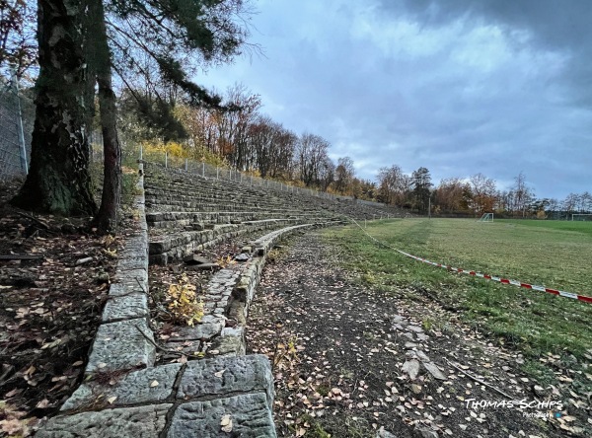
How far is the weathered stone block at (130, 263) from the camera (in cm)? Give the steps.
Edge pixels: (117, 264), (148, 262)
Actual size ≈ 38.5 cm
Size in the image = √((148 − 117)² + (264 − 262)²) = 31 px
Focal length ≈ 290 px
Distance = focal length × actual size / size in the image = 290 × 38.5 / 31 = 360.2 cm
